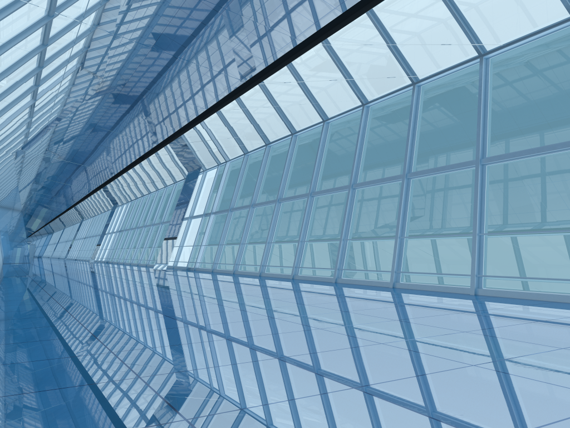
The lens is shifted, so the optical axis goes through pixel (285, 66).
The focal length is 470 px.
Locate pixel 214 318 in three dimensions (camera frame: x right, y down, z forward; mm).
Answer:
(-849, 3005, 5638)

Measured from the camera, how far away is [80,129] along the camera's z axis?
13.1 m

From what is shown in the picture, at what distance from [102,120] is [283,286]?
5.98m

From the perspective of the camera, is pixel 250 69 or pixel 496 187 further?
pixel 496 187

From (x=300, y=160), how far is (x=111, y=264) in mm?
17985

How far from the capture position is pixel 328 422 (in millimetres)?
2221

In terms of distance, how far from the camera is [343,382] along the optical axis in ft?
9.40

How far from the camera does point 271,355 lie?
11.9ft

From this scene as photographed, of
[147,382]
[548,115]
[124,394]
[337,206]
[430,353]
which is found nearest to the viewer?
[124,394]

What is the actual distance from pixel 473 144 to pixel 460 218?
8488 mm

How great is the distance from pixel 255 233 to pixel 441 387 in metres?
35.5

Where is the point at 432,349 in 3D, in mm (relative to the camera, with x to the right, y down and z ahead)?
(1170, 2239, 3744)

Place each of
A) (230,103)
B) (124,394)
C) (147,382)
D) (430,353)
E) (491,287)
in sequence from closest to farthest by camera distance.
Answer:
(124,394), (147,382), (430,353), (230,103), (491,287)

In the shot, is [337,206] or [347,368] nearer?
[347,368]

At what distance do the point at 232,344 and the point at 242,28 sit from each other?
3997 millimetres

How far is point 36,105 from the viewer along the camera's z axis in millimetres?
11724

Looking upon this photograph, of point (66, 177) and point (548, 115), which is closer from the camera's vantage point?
point (66, 177)

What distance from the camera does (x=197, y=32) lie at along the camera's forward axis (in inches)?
278

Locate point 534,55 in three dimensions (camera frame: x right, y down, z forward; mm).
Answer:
(29806, -1374, 56266)

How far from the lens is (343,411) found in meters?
2.37

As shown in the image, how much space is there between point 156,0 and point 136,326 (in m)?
3.96

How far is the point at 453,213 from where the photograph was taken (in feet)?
156

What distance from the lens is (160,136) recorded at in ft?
41.0
